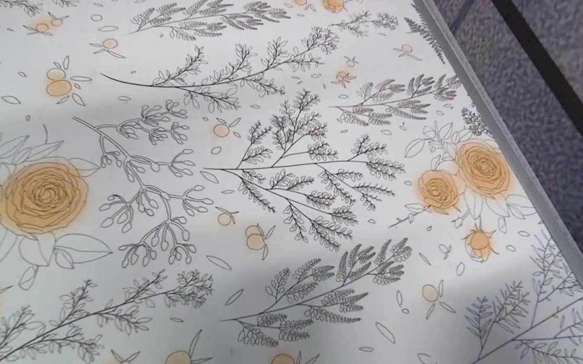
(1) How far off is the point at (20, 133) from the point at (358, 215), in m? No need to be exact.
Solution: 0.19 m.
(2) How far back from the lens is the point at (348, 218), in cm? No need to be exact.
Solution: 20 cm.
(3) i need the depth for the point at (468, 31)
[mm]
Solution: 363 mm.
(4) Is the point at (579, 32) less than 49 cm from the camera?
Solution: Yes.
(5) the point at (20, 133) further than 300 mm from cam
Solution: No.
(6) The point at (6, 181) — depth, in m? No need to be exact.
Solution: 0.18 m.
